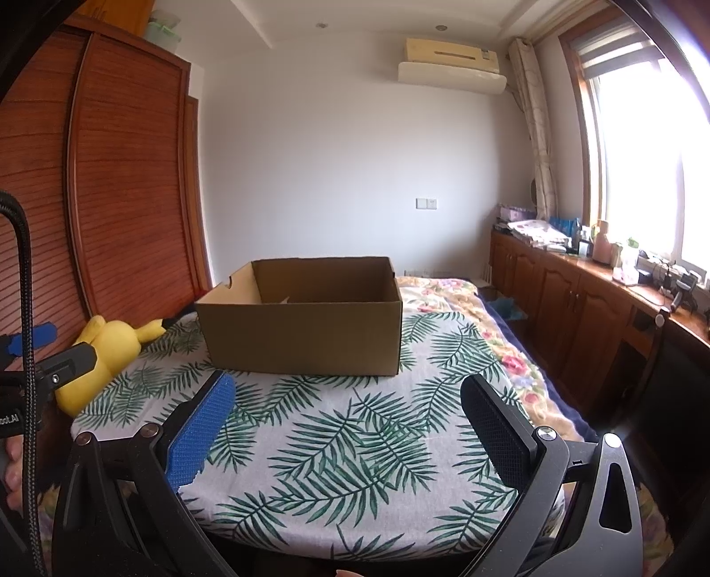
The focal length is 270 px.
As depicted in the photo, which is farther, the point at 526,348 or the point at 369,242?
the point at 369,242

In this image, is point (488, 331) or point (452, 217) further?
point (452, 217)

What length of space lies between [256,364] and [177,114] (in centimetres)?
139.6

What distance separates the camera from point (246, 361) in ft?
1.311

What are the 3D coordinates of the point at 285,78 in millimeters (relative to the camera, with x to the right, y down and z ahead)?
(-522, -1791, 1707)

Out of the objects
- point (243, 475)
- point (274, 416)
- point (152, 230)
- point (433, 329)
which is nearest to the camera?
point (243, 475)

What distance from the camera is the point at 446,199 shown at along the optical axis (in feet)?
6.617

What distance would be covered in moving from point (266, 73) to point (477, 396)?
260.3 centimetres

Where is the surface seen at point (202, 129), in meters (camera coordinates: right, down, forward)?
(-1.316, -1.489, 1.881)

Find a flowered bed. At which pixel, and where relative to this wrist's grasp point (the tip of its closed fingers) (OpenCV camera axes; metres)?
(448, 294), offset (0.513, -0.038, 1.205)

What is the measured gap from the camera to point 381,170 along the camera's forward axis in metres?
1.980

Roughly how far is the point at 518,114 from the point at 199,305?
2.648m

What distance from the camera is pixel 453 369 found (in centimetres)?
39.4

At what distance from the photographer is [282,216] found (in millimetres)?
2169

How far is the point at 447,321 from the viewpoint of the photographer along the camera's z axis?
0.541 meters

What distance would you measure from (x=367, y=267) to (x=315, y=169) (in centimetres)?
174.5

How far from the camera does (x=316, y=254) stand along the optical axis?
2273 mm

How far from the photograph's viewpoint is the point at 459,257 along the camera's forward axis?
2187mm
